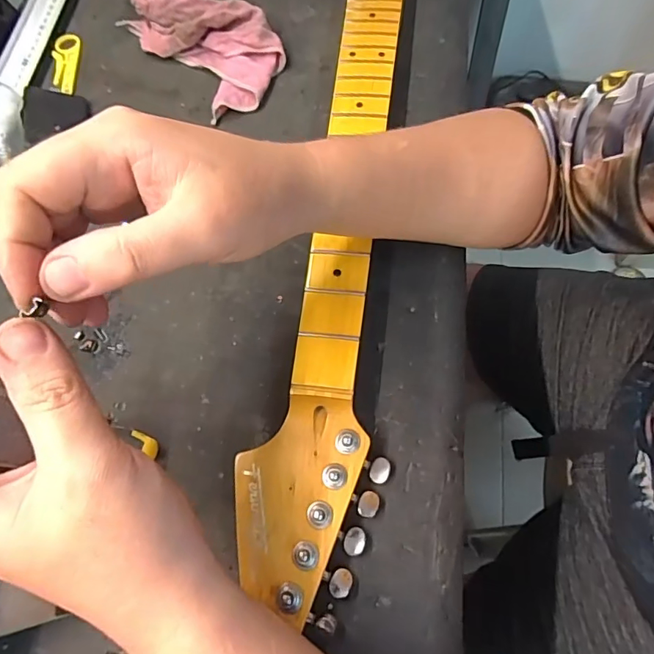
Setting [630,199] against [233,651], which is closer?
[233,651]

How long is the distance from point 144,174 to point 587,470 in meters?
0.519

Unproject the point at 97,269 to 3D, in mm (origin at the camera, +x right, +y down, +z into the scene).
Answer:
(-88, -23, 185)

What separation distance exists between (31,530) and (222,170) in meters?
0.160

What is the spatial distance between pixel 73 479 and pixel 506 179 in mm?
306

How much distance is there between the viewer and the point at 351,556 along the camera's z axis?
1.019 ft

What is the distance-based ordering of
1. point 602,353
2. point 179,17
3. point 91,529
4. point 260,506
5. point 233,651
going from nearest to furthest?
point 91,529, point 233,651, point 260,506, point 179,17, point 602,353

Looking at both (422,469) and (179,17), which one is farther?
(179,17)

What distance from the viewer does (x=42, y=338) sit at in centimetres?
18.9

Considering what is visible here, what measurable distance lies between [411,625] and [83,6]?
652 millimetres

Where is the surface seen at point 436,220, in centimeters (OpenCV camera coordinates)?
(7.4, -7.3, 32.1)

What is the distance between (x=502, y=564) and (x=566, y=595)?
0.268 feet

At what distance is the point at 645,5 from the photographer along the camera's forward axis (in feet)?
2.965

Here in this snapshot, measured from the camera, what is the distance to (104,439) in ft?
0.632

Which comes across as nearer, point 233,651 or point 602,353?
point 233,651

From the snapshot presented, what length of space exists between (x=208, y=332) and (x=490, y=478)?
2.689 feet

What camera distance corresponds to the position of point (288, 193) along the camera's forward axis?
231mm

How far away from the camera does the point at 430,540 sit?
315 mm

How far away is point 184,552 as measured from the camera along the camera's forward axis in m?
0.210

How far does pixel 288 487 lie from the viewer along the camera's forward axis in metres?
0.309

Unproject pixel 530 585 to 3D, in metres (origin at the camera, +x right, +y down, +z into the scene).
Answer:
(0.223, 0.282, 0.529)

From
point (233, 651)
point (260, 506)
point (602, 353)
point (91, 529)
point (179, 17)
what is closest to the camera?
point (91, 529)

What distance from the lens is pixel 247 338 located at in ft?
1.220
